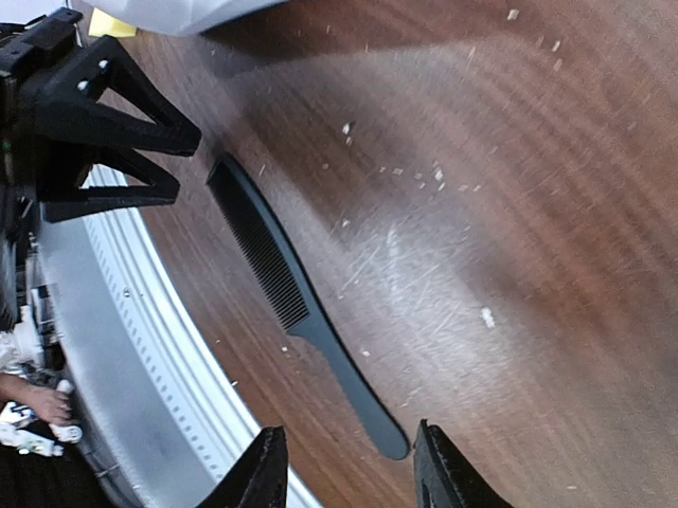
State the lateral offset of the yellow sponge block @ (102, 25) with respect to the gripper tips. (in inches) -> left 9.4
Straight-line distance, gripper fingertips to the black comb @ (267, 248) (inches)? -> 5.0
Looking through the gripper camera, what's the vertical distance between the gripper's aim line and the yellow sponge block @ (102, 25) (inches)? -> up 7.5
